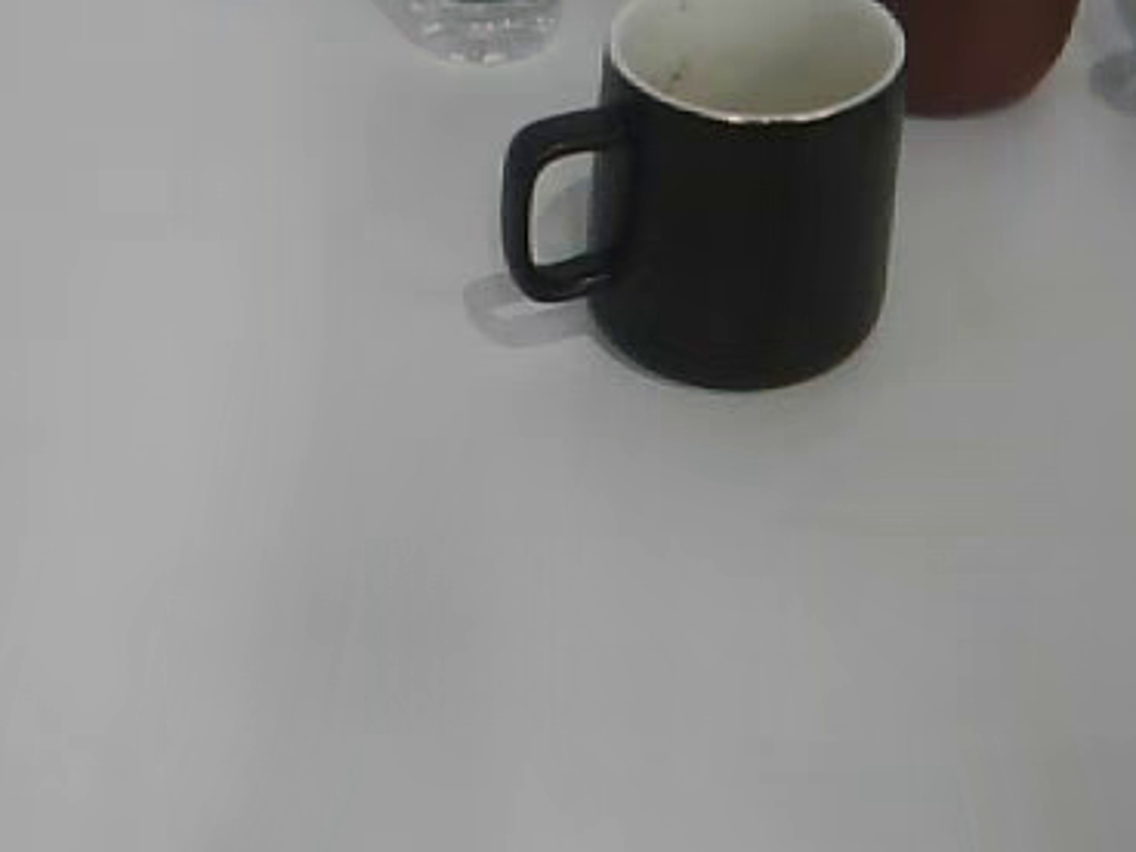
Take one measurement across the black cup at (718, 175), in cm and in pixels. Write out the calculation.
True span ≈ 10.9 cm
Edge pixels: (503, 156), (893, 192)
Apparent span = √((893 - 503)² + (192 - 156)²) = 392 px
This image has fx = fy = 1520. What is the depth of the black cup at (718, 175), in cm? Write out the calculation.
Distance from the camera = focal length · true span / apparent span = 1520 · 10.9 / 392 = 42.3 cm
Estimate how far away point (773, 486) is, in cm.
41.5
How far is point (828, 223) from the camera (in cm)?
41.9
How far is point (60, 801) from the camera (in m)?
0.345
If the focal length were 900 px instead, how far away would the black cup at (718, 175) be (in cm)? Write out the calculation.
Distance from the camera = focal length · true span / apparent span = 900 · 10.9 / 392 = 25.0 cm
